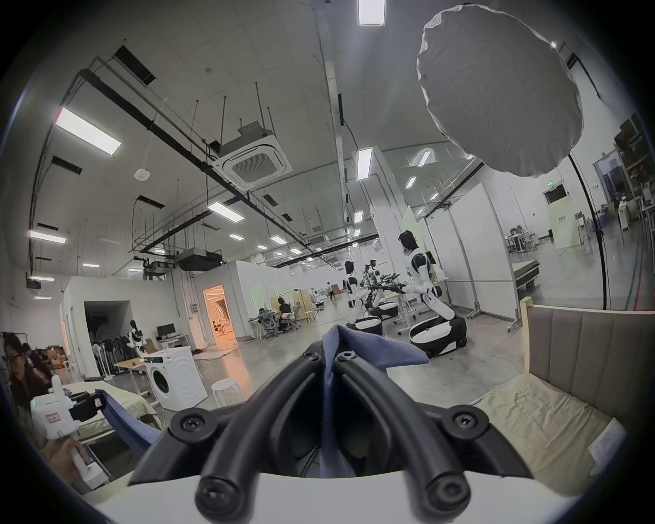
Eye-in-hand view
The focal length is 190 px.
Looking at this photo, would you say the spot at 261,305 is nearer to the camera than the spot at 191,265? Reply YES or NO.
NO
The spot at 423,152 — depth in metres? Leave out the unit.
6.4
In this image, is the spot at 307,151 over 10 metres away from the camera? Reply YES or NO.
NO
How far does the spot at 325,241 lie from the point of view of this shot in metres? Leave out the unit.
9.1
